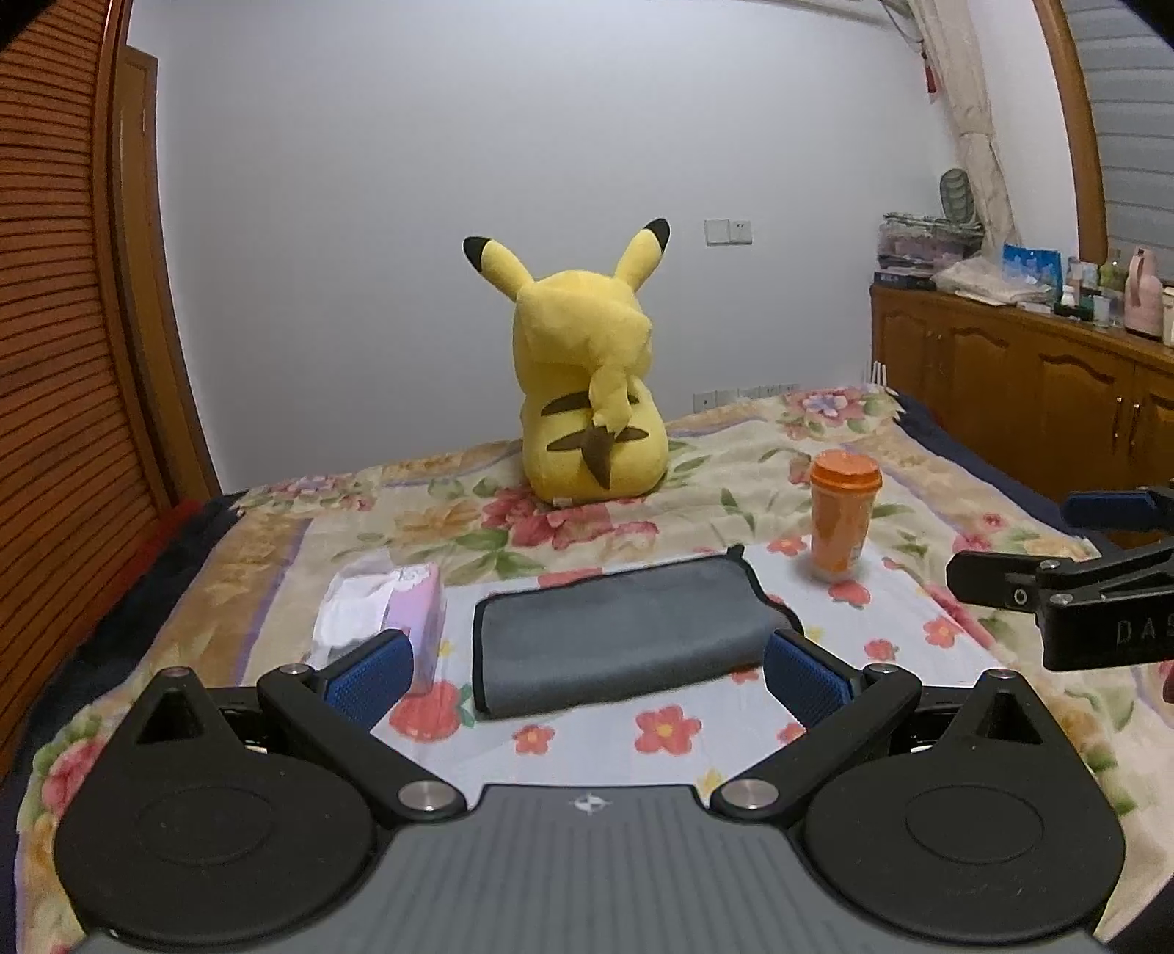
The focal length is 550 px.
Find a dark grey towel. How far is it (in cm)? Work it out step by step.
Pixel: (646, 630)
Edge pixels: (473, 664), (774, 604)
Size in the image = √((774 − 473)² + (664 − 604)²) = 307 px
Actual size ≈ 29.0 cm
Depth = focal length × actual size ÷ size in the image = 550 × 29.0 ÷ 307 = 52.0 cm
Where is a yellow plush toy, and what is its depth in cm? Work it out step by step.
Pixel: (593, 428)
Edge pixels: (569, 270), (591, 500)
Size in the image = √((591 − 569)² + (500 − 270)²) = 231 px
Actual size ≈ 35.0 cm
Depth = focal length × actual size ÷ size in the image = 550 × 35.0 ÷ 231 = 83.3 cm
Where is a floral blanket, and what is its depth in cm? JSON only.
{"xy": [462, 511], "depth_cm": 86.6}
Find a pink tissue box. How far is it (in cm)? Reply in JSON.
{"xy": [417, 601], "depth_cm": 50.4}
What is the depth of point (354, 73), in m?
1.197
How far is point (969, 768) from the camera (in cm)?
5.6
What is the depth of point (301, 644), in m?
0.547
